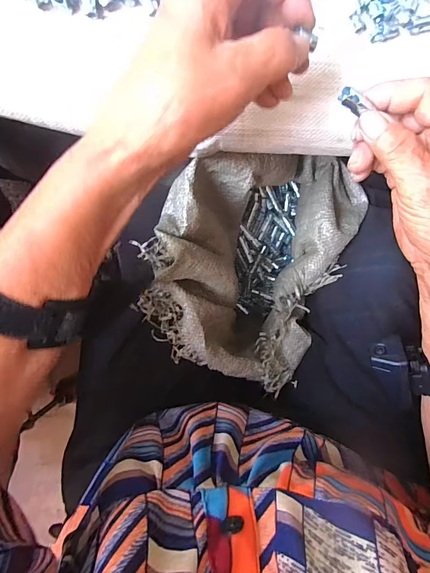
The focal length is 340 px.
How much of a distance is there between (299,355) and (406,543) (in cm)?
19.4

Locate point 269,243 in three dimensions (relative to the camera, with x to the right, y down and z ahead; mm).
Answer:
(80, -63, 473)

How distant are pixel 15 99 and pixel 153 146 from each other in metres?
0.177

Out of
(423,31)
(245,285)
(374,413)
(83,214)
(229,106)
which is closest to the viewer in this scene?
(229,106)

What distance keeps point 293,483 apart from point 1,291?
0.765 ft

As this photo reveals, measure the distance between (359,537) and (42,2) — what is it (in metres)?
0.418

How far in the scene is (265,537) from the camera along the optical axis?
0.231 metres

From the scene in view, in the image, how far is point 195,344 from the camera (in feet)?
1.097

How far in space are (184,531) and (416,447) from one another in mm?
233

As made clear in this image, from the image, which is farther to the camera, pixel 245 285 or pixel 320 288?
pixel 245 285

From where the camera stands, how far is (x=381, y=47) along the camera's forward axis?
0.237 m

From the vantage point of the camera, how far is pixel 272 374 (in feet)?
1.263

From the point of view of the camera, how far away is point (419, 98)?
177 mm

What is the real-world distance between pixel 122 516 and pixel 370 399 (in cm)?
25.1

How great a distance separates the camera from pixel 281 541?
22.6cm

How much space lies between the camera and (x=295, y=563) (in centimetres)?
21.1

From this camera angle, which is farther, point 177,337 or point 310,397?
point 310,397

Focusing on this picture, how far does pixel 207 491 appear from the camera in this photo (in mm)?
251

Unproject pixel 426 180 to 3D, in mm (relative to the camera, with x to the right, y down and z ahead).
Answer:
(121, -61, 178)

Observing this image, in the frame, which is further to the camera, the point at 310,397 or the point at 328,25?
the point at 310,397

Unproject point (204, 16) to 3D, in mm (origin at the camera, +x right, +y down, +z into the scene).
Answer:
(-4, -124, 146)

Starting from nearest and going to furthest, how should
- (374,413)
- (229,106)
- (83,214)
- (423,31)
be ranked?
(229,106)
(83,214)
(423,31)
(374,413)

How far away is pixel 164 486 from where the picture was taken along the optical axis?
0.249 metres
